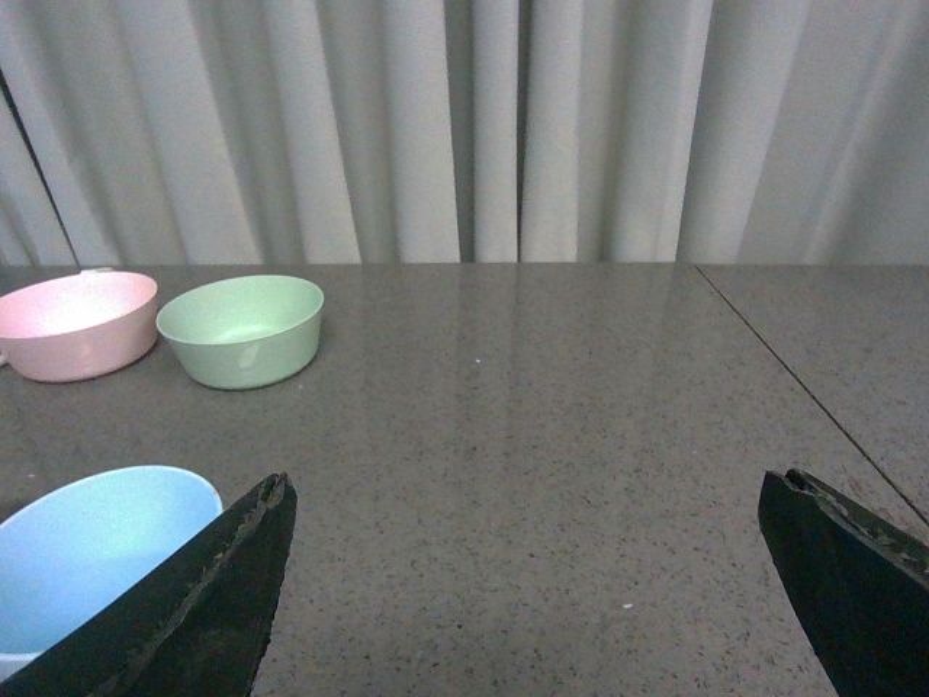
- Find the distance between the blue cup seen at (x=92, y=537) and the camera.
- 213 mm
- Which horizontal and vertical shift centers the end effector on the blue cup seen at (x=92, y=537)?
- left: 147 mm; down: 96 mm
